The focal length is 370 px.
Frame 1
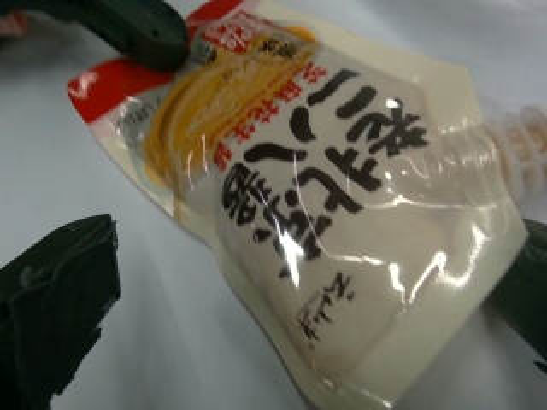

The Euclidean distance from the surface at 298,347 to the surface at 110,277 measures 1.8in.
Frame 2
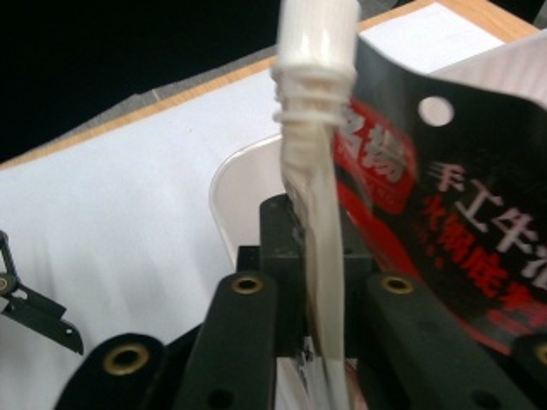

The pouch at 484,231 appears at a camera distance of 3.6in.
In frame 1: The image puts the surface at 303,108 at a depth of 4.3in.
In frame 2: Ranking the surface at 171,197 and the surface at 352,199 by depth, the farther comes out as the surface at 171,197.
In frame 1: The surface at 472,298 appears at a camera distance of 3.1in.
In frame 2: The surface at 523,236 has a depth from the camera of 3.3in.
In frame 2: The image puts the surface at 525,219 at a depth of 3.2in.
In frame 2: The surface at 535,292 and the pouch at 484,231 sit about 0.7in from each other.
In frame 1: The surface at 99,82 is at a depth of 6.1in.
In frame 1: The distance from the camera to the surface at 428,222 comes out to 3.5in.
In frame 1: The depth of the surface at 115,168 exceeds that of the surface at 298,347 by 2.2in.
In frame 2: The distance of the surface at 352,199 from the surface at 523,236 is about 2.6in.
